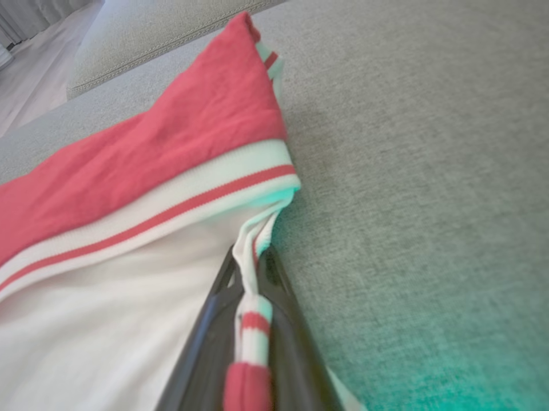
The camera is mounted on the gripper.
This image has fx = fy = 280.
Question: How far from the camera would you say point (342, 157) is in millimeters? Roughly is fine. Leave out the unit.
Answer: 112

Question: I'd like to know the distance between point (176, 264) and point (111, 227). Report lengths in millimeters. Roughly is fine. Leave out the unit.
Answer: 29

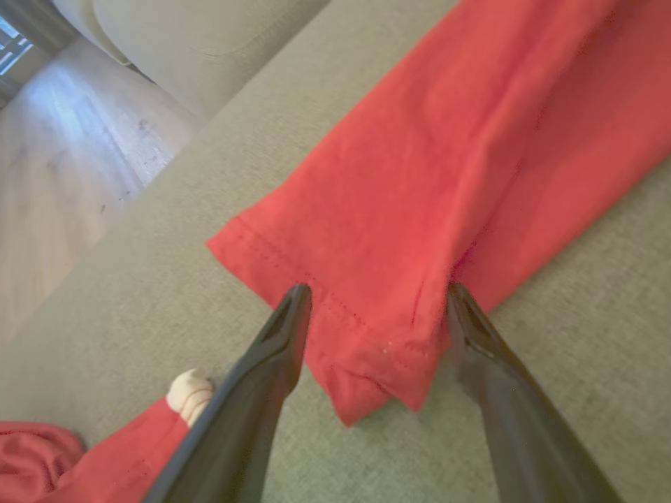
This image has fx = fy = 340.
Question: How far from the camera would you say point (168, 142) is in millimeters? Roughly is fine. Leave out the unit.
Answer: 1166

Question: I'd like to know the distance between point (365, 392) and point (166, 63). Report lengths in millimeters. Roughly is fine. Leave out the unit.
Answer: 711

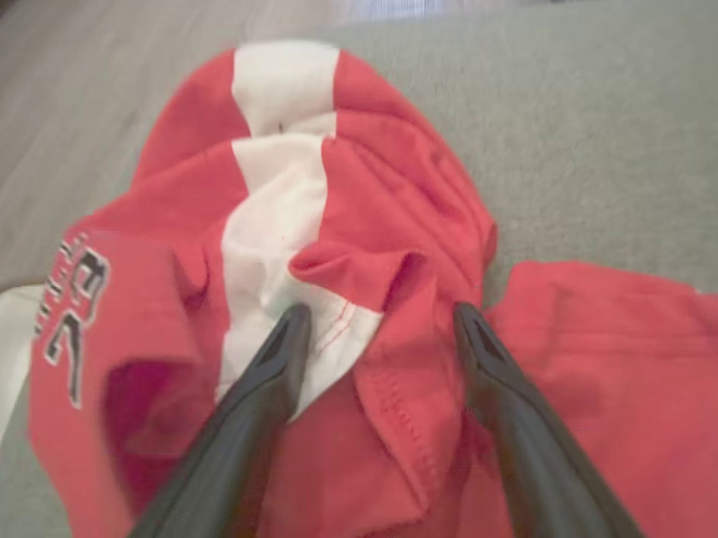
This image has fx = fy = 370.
Question: How far from the camera would you say point (396, 72) is in millimeters? Roughly is fine. Leave out the unit.
Answer: 225

Question: I'd like to know the distance between point (636, 41) and point (396, 72). Report lengths in millimeters. Roughly is fine. Leave out the unit.
Answer: 141

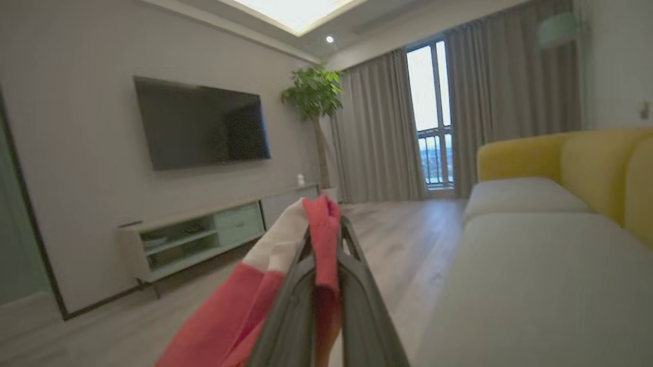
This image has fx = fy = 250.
Question: How far from the camera would you say point (215, 123) is in millimeters? Roughly is fine. Leave out the unit.
Answer: 2338

Question: I'd like to know the distance between point (558, 182) and point (361, 208). Report lengths in millimeters. Roughly is fine. Leave out the unit.
Answer: 2125

